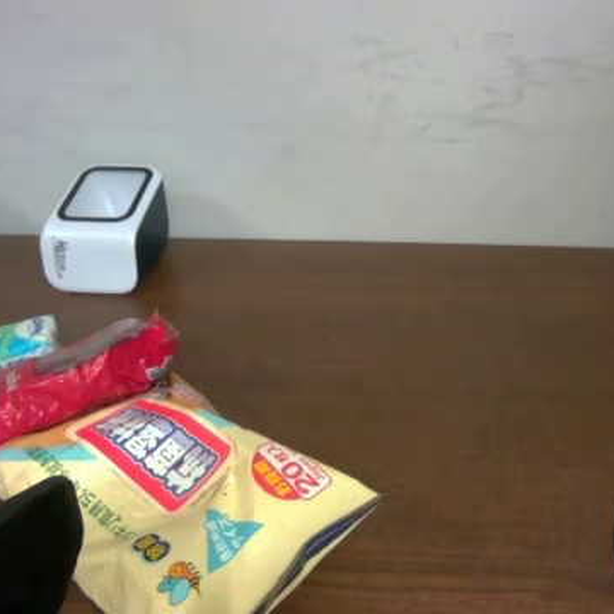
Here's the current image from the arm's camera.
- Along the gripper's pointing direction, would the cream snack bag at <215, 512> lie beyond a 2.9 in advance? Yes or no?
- Yes.
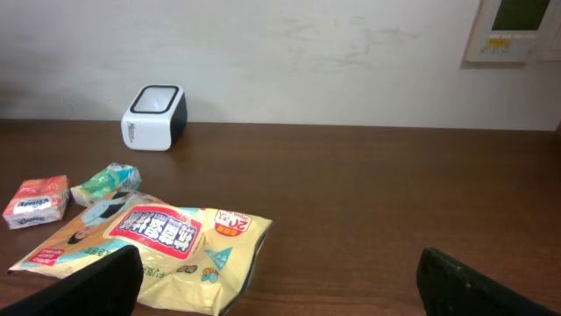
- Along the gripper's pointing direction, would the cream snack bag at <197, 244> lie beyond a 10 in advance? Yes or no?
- No.
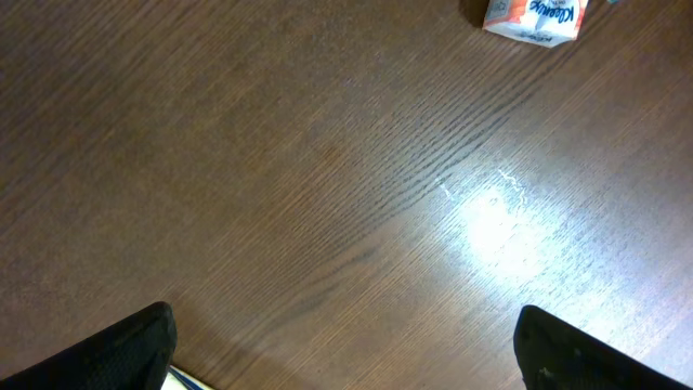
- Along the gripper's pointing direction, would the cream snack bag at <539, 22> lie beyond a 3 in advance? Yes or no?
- Yes.
